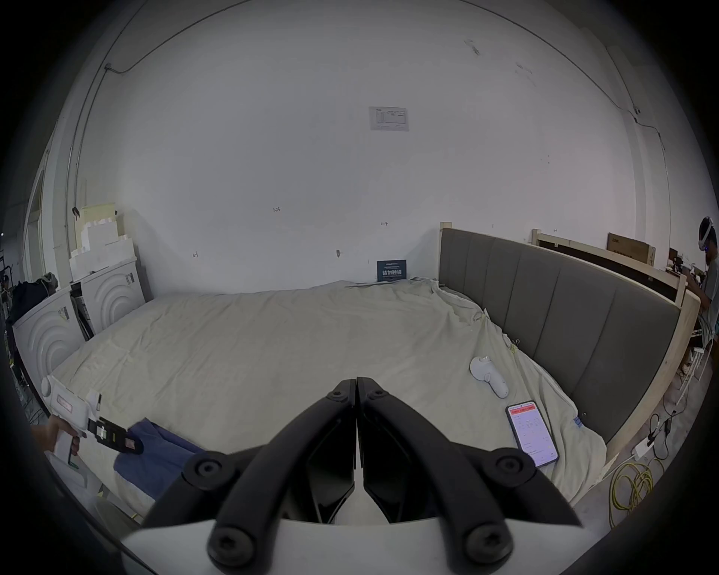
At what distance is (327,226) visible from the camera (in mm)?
1154

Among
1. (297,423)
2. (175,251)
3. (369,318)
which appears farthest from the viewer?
(175,251)

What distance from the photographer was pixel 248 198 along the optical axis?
1067 mm

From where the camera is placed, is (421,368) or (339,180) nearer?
(421,368)

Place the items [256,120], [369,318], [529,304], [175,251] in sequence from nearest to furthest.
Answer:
1. [529,304]
2. [369,318]
3. [256,120]
4. [175,251]

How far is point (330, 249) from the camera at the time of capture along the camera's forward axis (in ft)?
3.925

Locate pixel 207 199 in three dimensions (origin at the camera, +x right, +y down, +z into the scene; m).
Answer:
(-0.955, -0.556, 1.038)

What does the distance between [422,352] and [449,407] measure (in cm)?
19.2

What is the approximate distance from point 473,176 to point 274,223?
4.060 feet

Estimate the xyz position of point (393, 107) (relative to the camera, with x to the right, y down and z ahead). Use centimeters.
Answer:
(19.5, -104.8, 93.3)

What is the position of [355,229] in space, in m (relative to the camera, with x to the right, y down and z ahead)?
(-0.026, -0.330, 1.168)

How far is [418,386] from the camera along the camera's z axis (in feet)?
1.481

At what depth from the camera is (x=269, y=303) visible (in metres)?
0.981

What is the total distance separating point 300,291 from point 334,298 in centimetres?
23.5

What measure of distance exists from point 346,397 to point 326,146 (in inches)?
49.27

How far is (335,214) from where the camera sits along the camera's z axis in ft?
3.726

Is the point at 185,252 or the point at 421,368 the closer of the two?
the point at 421,368

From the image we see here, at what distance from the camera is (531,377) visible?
37.4 cm

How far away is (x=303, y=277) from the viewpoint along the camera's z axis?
1.237 metres

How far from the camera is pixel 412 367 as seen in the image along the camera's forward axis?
511 millimetres

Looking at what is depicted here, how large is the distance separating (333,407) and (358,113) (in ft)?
4.425

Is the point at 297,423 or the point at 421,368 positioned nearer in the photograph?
the point at 297,423

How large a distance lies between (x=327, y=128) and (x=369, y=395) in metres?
1.301
